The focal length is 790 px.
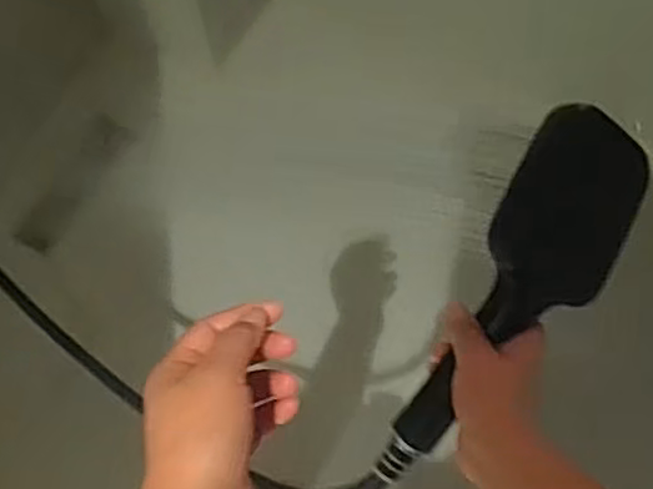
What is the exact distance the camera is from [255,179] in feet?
6.436

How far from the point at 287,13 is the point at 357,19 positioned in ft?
0.559

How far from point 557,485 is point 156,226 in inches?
48.18

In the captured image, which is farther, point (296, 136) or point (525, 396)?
point (296, 136)

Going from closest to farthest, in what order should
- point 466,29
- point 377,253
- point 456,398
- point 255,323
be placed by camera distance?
point 255,323
point 456,398
point 377,253
point 466,29

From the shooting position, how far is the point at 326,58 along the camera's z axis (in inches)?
75.59

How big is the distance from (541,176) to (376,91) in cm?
149.1

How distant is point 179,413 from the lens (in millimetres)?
383

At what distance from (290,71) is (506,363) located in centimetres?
149.8

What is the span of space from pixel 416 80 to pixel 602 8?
46.9cm

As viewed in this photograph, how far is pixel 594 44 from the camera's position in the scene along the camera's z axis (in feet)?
5.781

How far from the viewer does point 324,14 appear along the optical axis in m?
1.868

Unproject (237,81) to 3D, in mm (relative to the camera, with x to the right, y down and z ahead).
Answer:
(-205, -380, 1870)

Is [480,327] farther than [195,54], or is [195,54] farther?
[195,54]

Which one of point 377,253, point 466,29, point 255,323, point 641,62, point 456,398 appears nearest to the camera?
point 255,323

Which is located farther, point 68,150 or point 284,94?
point 284,94

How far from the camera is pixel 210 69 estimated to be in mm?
1794

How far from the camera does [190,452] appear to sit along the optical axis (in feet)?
1.215

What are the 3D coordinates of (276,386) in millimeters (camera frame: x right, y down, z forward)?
(-27, 78, 441)

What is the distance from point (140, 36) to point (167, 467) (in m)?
1.572

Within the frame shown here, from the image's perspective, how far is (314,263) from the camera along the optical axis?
6.714 feet

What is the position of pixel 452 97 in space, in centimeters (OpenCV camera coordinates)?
(31.4, -36.5, 195.1)

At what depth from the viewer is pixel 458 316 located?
53.6 cm
